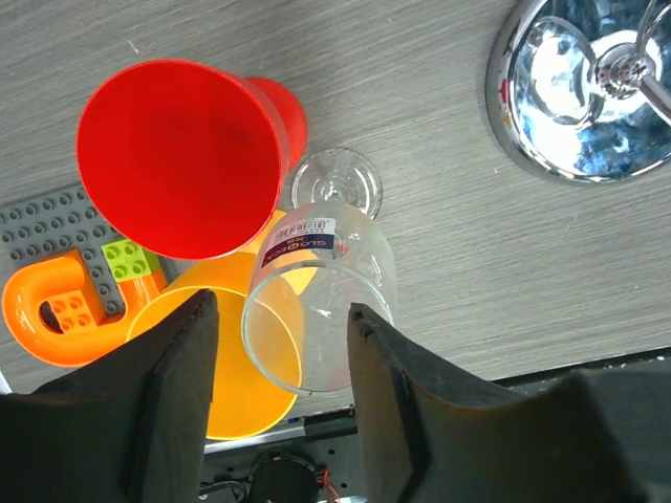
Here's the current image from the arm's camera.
Prompt: closer one? the point at (308,228) / the point at (527,432)
Response: point at (527,432)

Prompt: Depth reading at the point at (373,337) (centimeters)?
Response: 10.7

Prompt: Find the distance between the point at (527,432) and the point at (117,215). Give it in centimeters.
Response: 18.5

Prompt: the point at (586,163) further from lens than the point at (117,215)
Response: Yes

Prompt: For this image, determine the depth of the point at (435,398). Give it in centimeters.
Response: 6.8

Prompt: Could you estimate how far the point at (347,481) is from the camera (centimeters)?
Response: 42.5

